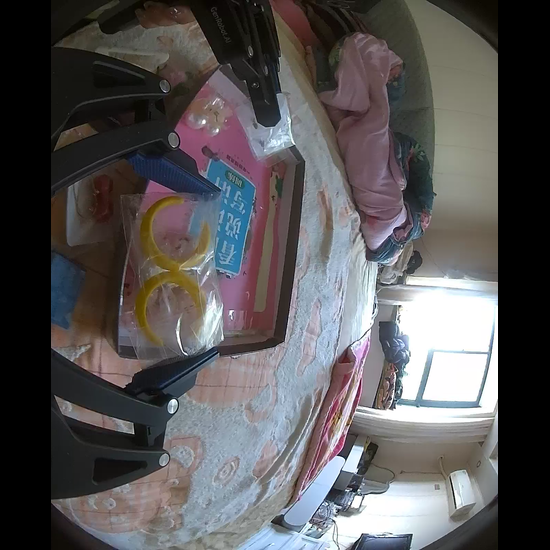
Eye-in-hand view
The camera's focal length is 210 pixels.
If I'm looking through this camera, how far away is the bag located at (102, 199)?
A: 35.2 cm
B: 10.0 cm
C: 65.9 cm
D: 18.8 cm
B
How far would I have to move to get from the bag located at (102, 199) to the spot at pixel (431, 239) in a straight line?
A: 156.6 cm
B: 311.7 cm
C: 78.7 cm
B
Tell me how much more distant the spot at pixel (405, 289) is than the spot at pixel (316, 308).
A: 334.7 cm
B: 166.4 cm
B
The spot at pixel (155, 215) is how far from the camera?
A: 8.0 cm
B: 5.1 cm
A
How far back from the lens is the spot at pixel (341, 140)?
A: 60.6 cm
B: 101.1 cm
A
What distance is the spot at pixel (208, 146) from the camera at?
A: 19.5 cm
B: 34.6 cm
A
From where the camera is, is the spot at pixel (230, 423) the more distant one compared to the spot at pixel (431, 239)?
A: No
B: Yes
A
